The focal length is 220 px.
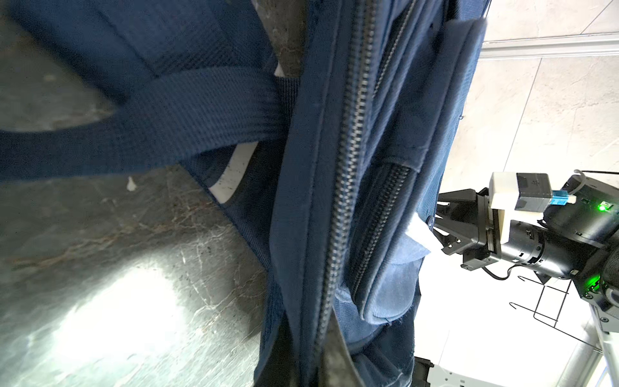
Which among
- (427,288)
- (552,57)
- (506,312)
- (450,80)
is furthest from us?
(427,288)

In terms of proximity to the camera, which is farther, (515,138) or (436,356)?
(436,356)

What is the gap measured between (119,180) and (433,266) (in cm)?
89.5

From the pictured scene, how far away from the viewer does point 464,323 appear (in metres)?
0.724

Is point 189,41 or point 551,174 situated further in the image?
point 551,174

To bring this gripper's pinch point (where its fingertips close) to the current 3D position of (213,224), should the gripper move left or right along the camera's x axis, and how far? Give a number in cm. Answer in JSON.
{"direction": "left", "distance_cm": 4.4}

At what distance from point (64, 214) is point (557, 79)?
90.8 centimetres

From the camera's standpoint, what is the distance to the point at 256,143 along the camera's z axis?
3.62 inches

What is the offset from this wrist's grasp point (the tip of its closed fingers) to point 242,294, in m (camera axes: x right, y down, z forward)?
(-0.038, 0.009, 0.035)

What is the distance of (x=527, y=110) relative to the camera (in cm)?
59.3

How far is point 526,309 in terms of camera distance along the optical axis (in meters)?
0.624

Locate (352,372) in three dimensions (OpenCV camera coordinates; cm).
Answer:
(1.3, 4.9, 6.1)

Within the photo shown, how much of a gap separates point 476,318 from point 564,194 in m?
0.633

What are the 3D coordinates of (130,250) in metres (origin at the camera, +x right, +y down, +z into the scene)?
(-0.064, 0.022, 0.078)

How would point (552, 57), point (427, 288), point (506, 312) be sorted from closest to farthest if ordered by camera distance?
point (552, 57) → point (506, 312) → point (427, 288)

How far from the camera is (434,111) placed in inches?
3.30

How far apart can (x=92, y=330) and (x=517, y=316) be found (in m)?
0.948

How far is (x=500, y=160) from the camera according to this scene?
639 millimetres

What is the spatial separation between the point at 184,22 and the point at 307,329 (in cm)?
9.4

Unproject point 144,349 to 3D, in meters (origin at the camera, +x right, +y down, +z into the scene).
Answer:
(-0.068, 0.064, 0.090)

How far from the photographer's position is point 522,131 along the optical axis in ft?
1.981

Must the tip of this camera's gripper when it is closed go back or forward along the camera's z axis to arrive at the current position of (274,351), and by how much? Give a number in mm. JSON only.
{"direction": "back", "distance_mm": 29}

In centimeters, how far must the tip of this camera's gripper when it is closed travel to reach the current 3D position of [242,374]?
9.6

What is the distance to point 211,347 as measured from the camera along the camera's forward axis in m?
0.119

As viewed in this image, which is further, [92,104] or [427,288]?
[427,288]

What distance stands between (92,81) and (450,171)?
838 millimetres

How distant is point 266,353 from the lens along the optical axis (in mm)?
75
